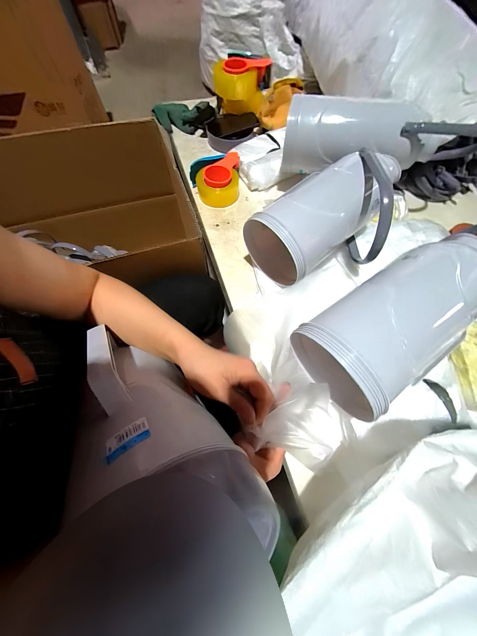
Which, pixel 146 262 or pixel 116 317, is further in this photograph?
pixel 146 262

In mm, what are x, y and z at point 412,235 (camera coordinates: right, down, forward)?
(411, -196, 490)

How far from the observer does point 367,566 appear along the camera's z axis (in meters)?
0.259

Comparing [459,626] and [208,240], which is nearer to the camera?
[459,626]

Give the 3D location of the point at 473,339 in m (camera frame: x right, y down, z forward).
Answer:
(0.435, 0.039, 0.383)

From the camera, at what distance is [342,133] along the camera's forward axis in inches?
20.06

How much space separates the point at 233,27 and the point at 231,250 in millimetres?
2232

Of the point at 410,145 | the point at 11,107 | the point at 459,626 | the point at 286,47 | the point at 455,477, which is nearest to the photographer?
the point at 455,477

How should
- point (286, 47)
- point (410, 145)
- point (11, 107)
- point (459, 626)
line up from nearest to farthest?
point (459, 626) < point (410, 145) < point (286, 47) < point (11, 107)

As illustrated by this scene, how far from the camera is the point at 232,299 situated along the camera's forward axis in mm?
490

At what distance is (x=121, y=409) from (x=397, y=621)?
19.77 inches

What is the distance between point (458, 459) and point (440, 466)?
0.92 inches

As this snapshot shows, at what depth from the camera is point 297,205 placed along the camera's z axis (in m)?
0.371

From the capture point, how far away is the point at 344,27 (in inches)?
25.97

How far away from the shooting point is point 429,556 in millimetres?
235

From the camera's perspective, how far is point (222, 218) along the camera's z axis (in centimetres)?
59.1

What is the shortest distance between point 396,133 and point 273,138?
1.196 feet

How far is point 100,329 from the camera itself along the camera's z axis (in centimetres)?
31.1

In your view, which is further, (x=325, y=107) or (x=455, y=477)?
(x=325, y=107)

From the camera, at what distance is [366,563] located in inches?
10.29

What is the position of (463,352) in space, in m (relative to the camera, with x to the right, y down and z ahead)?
(0.406, 0.062, 0.372)

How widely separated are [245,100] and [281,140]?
0.204m

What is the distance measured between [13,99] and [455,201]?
225.7 cm
